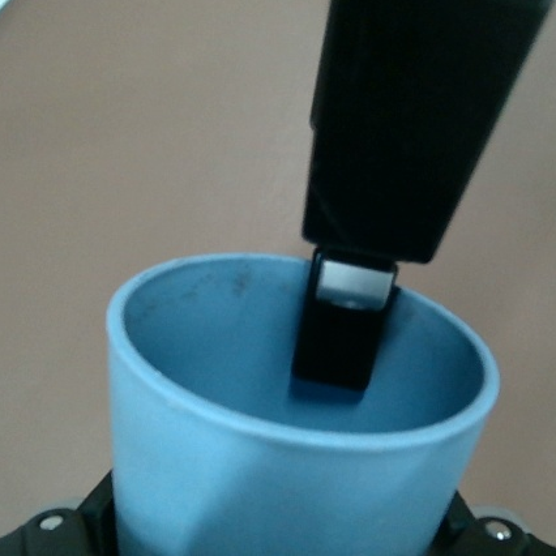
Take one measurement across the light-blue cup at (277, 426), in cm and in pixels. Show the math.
Physical span ≈ 8.1 cm
Endpoints: (112, 426), (482, 426)
Apparent span = 482 − 112 = 370 px
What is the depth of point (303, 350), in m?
0.156
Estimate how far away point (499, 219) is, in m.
0.595
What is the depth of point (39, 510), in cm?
51.3
